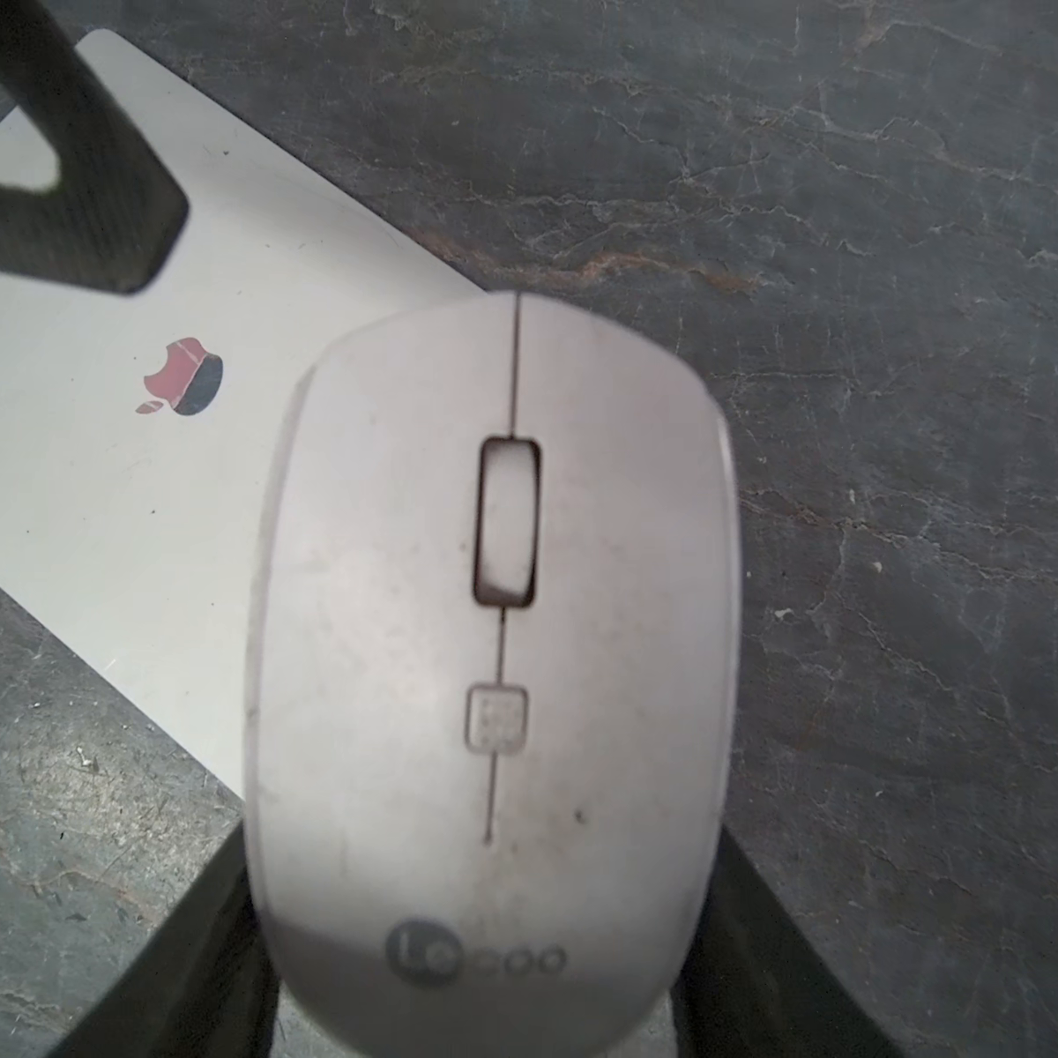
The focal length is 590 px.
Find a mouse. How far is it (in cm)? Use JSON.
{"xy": [498, 614], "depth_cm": 6.9}
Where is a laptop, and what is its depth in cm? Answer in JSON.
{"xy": [69, 420], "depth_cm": 25.7}
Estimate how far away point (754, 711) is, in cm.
24.1
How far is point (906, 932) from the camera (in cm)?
22.6
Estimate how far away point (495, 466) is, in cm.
7.2
